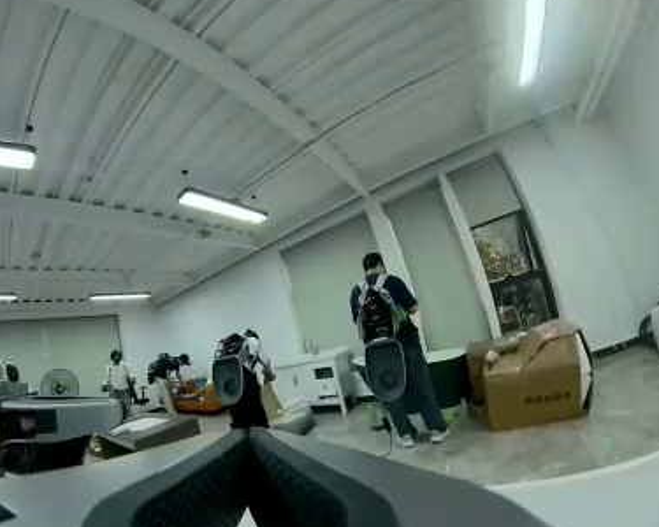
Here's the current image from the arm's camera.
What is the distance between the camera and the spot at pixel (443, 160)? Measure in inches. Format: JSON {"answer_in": 134.0}
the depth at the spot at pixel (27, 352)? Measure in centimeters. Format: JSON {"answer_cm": 237.8}
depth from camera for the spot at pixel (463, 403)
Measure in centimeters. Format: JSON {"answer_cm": 253.5}
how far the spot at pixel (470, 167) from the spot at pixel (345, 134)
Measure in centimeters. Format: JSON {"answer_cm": 178.8}
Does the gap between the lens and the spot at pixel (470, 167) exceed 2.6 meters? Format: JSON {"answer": true}
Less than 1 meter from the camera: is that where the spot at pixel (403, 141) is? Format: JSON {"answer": false}
